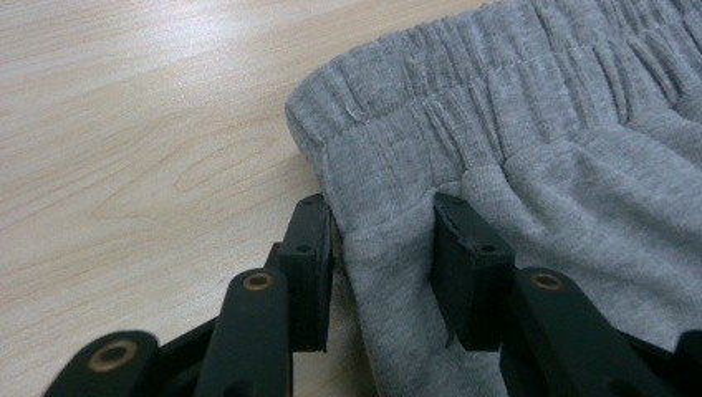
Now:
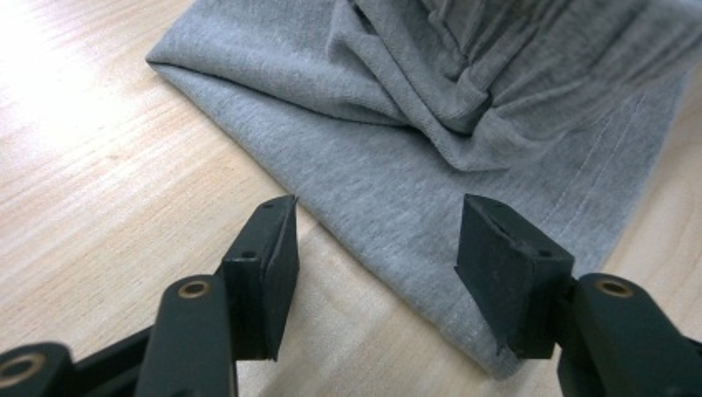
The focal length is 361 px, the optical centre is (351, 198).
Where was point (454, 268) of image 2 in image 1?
moved
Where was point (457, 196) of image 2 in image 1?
moved
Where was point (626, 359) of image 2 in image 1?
on the gripper
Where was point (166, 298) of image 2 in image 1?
on the gripper
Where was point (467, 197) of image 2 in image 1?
on the gripper
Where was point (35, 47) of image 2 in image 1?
out of view
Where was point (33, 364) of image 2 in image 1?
on the gripper
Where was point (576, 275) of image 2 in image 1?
on the gripper
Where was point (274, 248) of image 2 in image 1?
on the gripper
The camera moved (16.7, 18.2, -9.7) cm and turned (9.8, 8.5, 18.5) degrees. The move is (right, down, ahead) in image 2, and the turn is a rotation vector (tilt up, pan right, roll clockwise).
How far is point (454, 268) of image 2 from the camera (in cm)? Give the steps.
Same point in image 1: it moved, so can't triangulate
Depth ≈ 9.4 cm
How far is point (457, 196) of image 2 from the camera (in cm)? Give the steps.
Same point in image 1: it moved, so can't triangulate
Depth ≈ 10.5 cm
